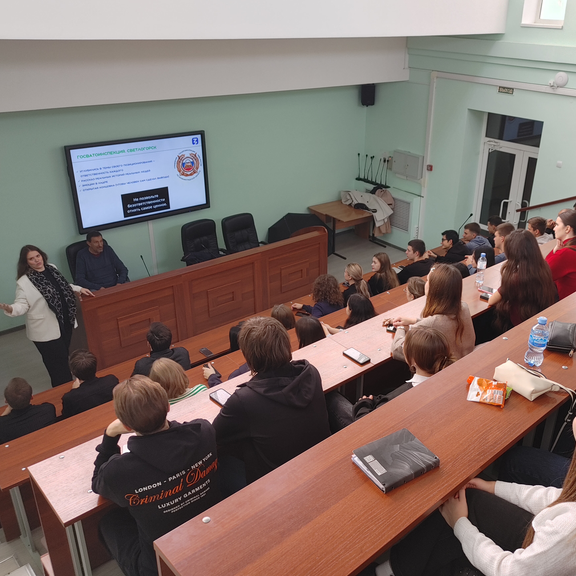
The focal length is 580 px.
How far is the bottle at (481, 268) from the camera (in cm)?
423.7
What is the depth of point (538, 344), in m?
2.185
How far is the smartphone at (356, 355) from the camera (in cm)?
322.7
